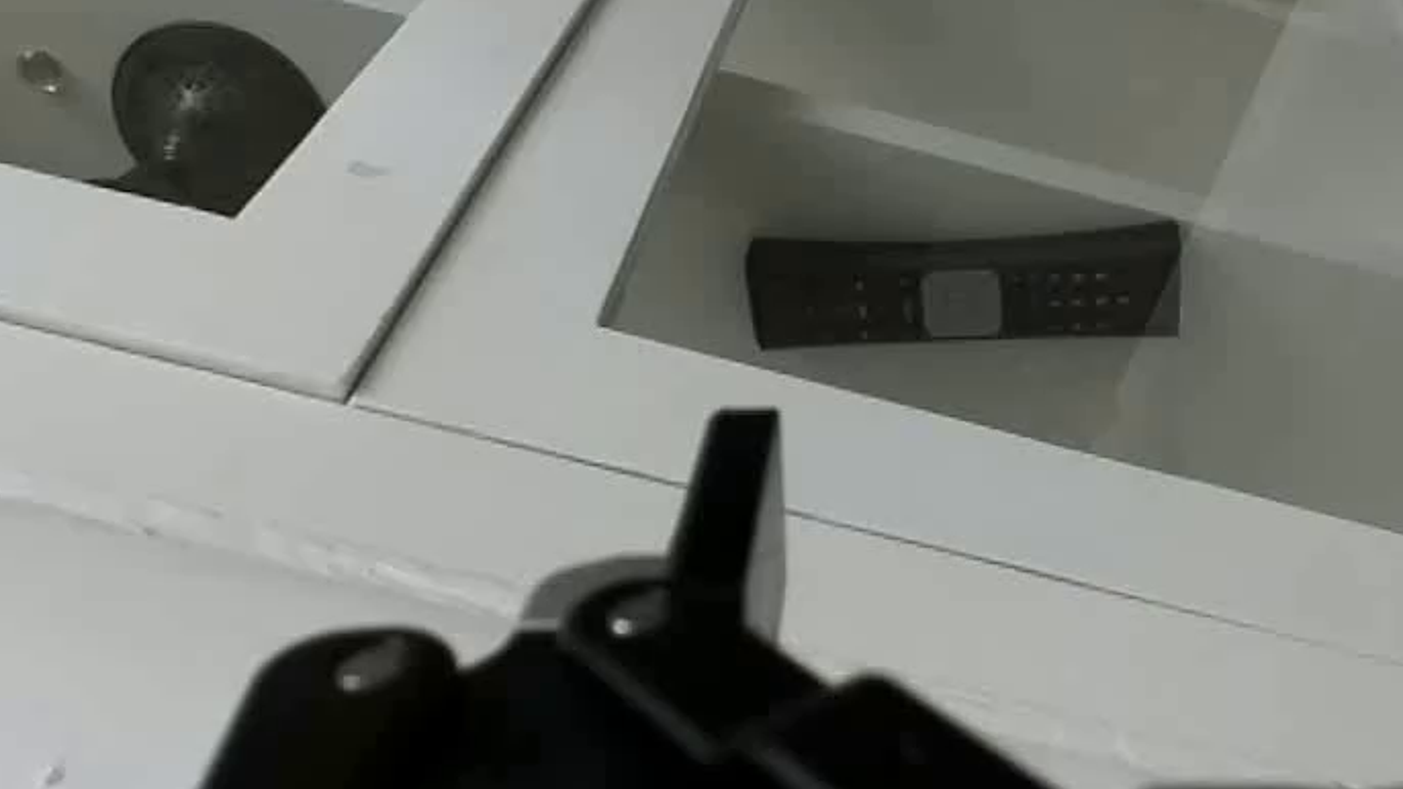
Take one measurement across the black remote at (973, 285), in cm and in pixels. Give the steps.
Real size ≈ 16.1 cm
Endpoints: (750, 294), (1175, 278)
Size in the image = √((1175 - 750)² + (294 - 278)²) = 425 px
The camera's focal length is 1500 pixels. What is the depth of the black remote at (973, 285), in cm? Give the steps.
Distance = focal length × real size / size in the image = 1500 × 16.1 / 425 = 56.8 cm
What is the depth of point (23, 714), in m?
0.265
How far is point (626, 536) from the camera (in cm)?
32.4
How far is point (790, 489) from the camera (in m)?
0.345
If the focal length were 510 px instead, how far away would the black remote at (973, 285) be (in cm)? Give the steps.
Distance = focal length × real size / size in the image = 510 × 16.1 / 425 = 19.3 cm
